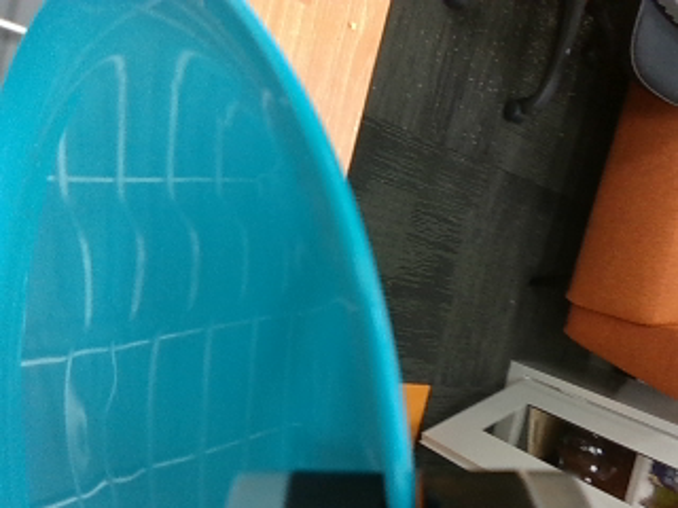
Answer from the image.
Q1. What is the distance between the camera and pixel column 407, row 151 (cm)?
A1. 148.8 cm

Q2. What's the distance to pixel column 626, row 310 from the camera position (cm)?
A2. 159.4 cm

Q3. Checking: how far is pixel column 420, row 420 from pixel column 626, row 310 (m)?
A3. 0.584 m

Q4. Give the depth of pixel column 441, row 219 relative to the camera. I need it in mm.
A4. 1604 mm

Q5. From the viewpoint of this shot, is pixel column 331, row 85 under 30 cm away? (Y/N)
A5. N

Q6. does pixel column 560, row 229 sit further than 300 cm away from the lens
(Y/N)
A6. N

